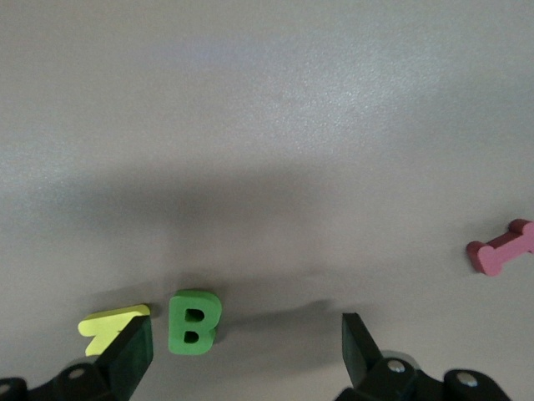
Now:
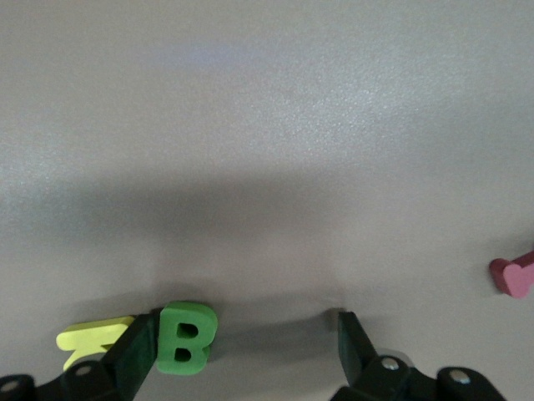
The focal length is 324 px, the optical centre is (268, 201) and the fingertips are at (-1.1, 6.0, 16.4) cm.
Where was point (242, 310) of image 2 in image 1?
[243, 295]
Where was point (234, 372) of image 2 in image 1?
[238, 351]
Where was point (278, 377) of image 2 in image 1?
[278, 355]
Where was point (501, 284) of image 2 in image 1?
[477, 264]
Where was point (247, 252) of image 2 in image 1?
[245, 243]
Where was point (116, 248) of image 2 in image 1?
[127, 243]
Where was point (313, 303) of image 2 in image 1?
[307, 287]
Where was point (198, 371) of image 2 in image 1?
[205, 351]
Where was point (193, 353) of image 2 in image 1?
[201, 335]
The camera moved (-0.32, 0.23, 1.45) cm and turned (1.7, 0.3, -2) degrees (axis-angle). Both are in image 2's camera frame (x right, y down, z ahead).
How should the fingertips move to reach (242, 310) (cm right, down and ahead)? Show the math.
Same point in image 1: (243, 295)
Lens distortion: small
With the camera's turn undone = (243, 295) rotated by (-1.7, -0.3, 2) degrees = (238, 305)
Shift in y = 305 − 310 = -5 px, too small to triangulate
Estimated depth ≈ 14.9 cm
Right of the camera = (x − centre x) × depth ÷ focal length = (242 − 268) × 14.9 ÷ 324 = -1.2 cm
Down from the camera = (y − centre y) × depth ÷ focal length = (310 − 201) × 14.9 ÷ 324 = 5.0 cm
From the fingertips = (right, down, depth) − fingertips = (-1.2, 5.0, 14.9) − (-1.1, 6.0, 16.4) = (-0.1, -1.0, -1.5) cm
Would the fingertips close on that exact spot? maybe
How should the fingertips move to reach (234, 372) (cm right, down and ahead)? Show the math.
Same point in image 1: (238, 351)
Lens distortion: small
With the camera's turn undone = (238, 351) rotated by (-1.7, -0.3, 2) degrees = (230, 362)
Shift in y = 362 − 372 = -10 px
Pixels from centre = 362 − 201 = 161 px
Depth = (focal length × move down − pixels from centre × move ahead) ÷ shift = (324 × 0.23 − 161 × 1.45) ÷ (-10) = (74.52 − 233.45) ÷ (-10) = -158.93 ÷ (-10) = 15.9 cm
Right of the camera = (x − centre x) × depth ÷ focal length = (234 − 268) × 15.9 ÷ 324 = -1.7 cm
Down from the camera = (y − centre y) × depth ÷ focal length = (372 − 201) × 15.9 ÷ 324 = 8.4 cm
From the fingertips = (right, down, depth) − fingertips = (-1.7, 8.4, 15.9) − (-1.1, 6.0, 16.4) = (-0.6, 2.4, -0.5) cm
Would the fingertips close on that exact spot? no
